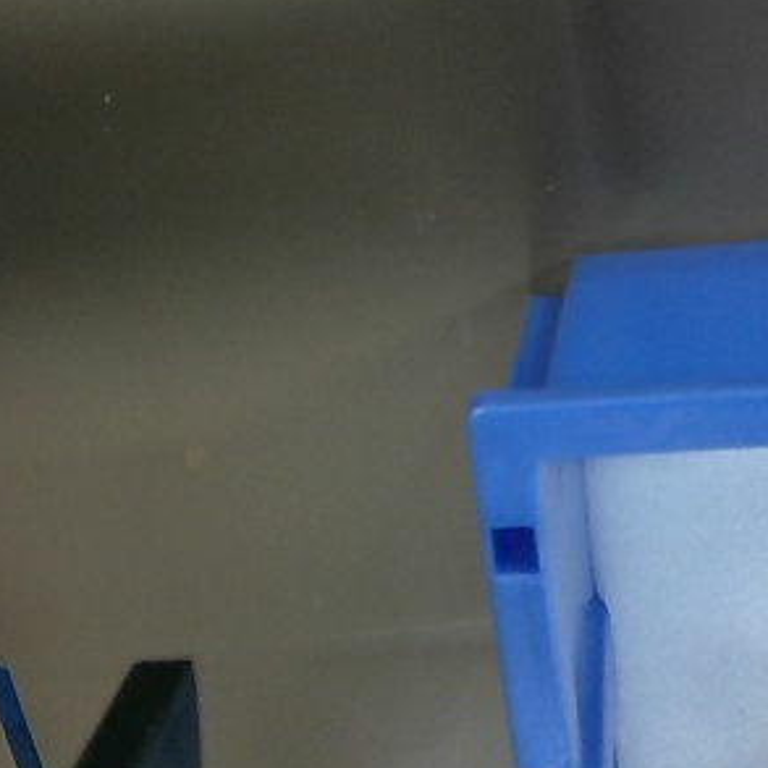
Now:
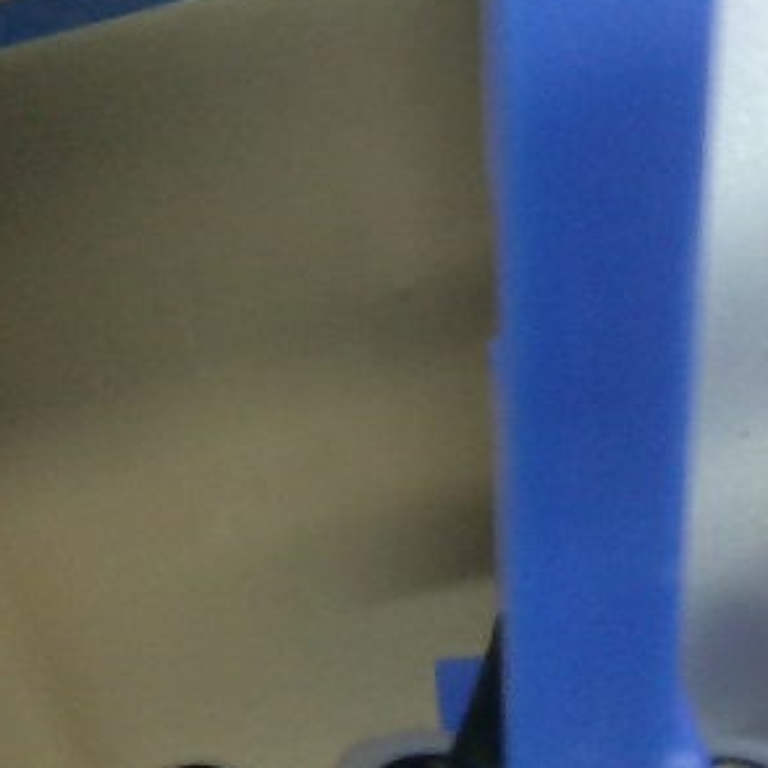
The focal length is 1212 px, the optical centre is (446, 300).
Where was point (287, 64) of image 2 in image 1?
out of view
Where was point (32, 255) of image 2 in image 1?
[706, 3]
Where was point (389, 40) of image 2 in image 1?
out of view
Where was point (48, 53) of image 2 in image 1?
out of view
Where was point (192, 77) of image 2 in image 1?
out of view
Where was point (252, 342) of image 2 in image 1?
out of view
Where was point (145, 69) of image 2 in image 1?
out of view
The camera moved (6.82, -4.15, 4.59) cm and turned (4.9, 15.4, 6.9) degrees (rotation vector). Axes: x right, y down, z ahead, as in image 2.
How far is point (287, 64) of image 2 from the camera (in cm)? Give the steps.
In image 1: out of view, so can't triangulate
Depth ≈ 27.7 cm
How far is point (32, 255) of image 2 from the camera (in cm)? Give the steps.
In image 1: (706, 3)
Lens distortion: small
With the camera's turn undone = (706, 3) rotated by (-4.9, -15.4, -6.9) degrees = (345, 107)
Parallax in x = 345 - 32 = 313 px
Pixels from centre = 345 - 446 = -101 px
Depth = (focal length * move right - pixels from centre * move ahead) / parallax = (1212 * 6.82 - (-101) * 4.59) / 313 = (8265.84 - (-463.59)) / 313 = 8729.43 / 313 = 27.9 cm
